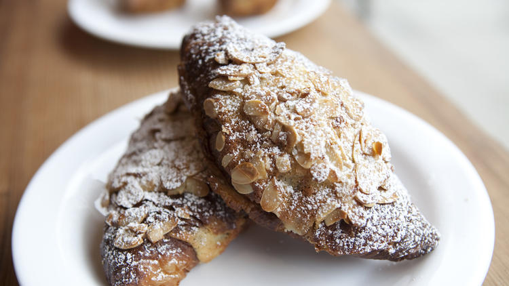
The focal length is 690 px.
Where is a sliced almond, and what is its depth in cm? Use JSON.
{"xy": [235, 70], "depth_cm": 31.7}
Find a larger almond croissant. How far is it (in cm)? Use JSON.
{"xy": [296, 147], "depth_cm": 29.8}
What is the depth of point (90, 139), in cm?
39.2
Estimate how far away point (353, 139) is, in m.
0.309
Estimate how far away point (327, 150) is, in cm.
29.9
